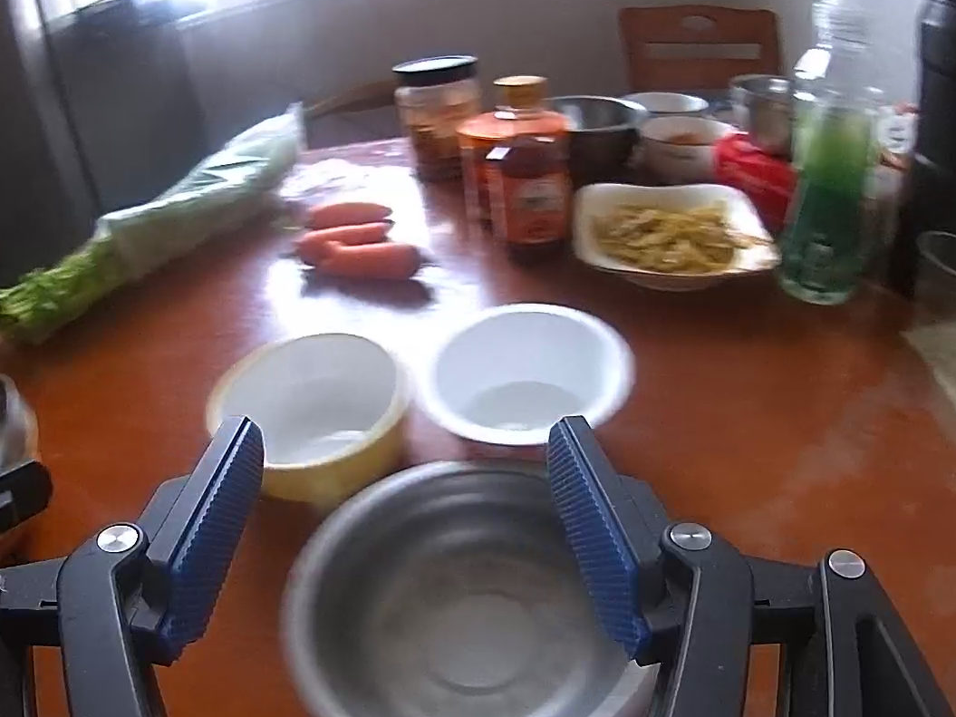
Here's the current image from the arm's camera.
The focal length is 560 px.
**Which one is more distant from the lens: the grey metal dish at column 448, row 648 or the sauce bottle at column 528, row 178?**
the sauce bottle

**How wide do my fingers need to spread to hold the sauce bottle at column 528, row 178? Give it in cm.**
around 6.7 cm

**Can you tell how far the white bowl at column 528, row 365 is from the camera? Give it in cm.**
around 32.9 cm

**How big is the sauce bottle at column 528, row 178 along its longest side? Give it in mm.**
around 103 mm

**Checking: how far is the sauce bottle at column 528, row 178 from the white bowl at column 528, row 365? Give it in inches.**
around 6.5 in

